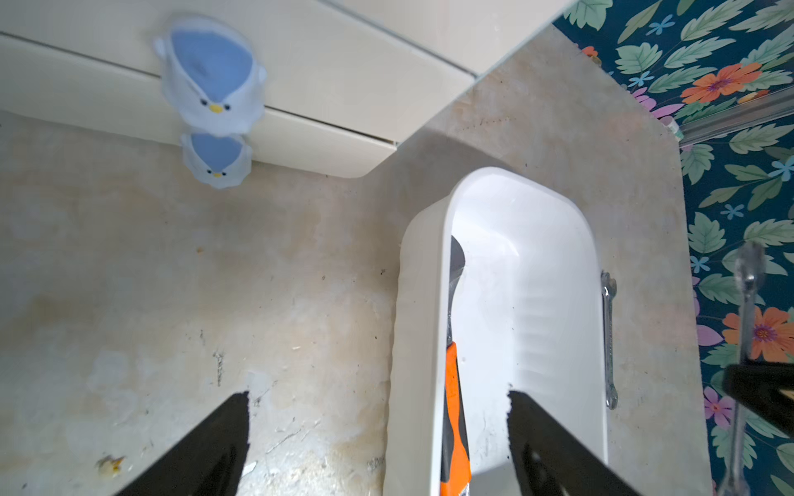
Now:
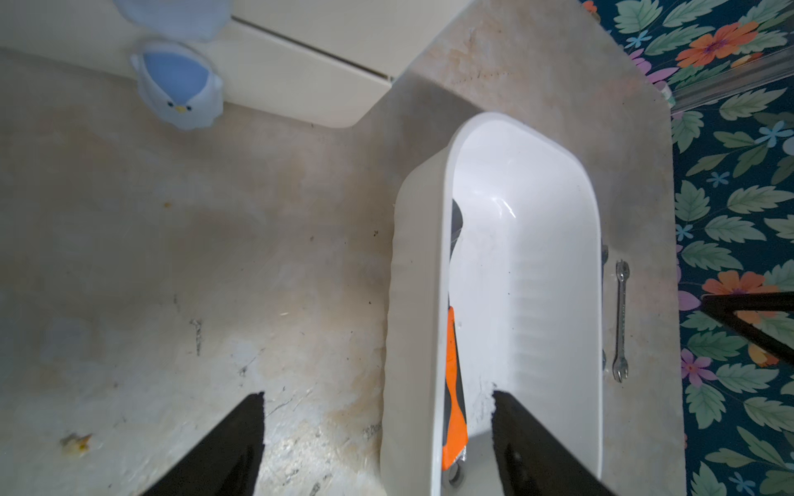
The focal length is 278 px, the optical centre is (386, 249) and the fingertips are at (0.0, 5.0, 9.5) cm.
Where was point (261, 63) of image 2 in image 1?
[286, 135]
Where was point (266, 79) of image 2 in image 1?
[288, 145]
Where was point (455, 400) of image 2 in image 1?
[457, 435]
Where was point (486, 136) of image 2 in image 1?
[484, 187]
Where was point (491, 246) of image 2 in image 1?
[495, 283]
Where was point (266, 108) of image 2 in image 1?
[287, 164]
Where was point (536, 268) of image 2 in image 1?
[540, 304]
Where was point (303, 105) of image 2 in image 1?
[319, 162]
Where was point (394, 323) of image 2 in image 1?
[398, 357]
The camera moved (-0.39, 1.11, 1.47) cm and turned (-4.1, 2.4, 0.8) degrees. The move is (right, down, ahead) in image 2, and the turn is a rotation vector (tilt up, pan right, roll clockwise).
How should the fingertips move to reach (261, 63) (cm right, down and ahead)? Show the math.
In image 1: (286, 135)
Lens distortion: small
Without the rotation = (286, 135) rotated by (4.1, -2.4, -0.8) degrees = (267, 110)
Shift in y = 110 − 63 = 47 px
Pixels from centre = 110 − 249 = -139 px
Depth = (focal length × move down − pixels from centre × move ahead) / shift = (278 × 1.11 − (-139) × 1.47) / 47 = (308.58 − (-204.33)) / 47 = 512.91 / 47 = 10.9 cm
Right of the camera ≈ -4.9 cm
Down from the camera ≈ -6.8 cm
From the fingertips = (right, down, depth) − fingertips = (-4.9, -6.8, 10.9) − (0.0, 5.0, 9.5) = (-4.9, -11.8, 1.4) cm
Between the fingers? no
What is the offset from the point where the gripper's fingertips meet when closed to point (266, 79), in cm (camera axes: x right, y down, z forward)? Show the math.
In image 1: (288, 145)
Lens distortion: small
Without the rotation = (288, 145) rotated by (4.1, -2.4, -0.8) degrees = (270, 121)
Shift in y = 121 − 79 = 42 px
Pixels from centre = 121 − 249 = -128 px
Depth = (focal length × move down − pixels from centre × move ahead) / shift = (278 × 1.11 − (-128) × 1.47) / 42 = (308.58 − (-188.16)) / 42 = 496.74 / 42 = 11.8 cm
Right of the camera ≈ -5.1 cm
Down from the camera ≈ -6.8 cm
From the fingertips = (right, down, depth) − fingertips = (-5.1, -6.8, 11.8) − (0.0, 5.0, 9.5) = (-5.1, -11.8, 2.3) cm
Between the fingers? no
